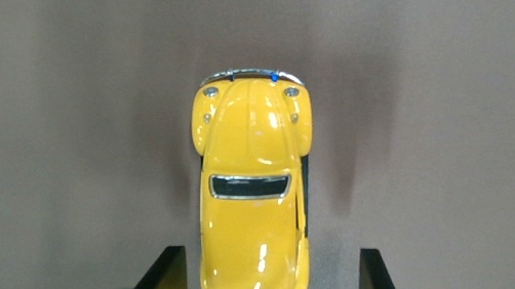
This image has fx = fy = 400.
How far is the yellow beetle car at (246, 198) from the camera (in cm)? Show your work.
Real span ≈ 3.9 cm
Endpoints: (200, 198), (307, 198)
Span in pixels = 307 - 200 = 107 px
Depth = focal length * real span / span in pixels = 400 * 3.9 / 107 = 14.6 cm
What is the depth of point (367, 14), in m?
0.162
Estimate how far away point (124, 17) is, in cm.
15.6
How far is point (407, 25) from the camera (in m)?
0.163
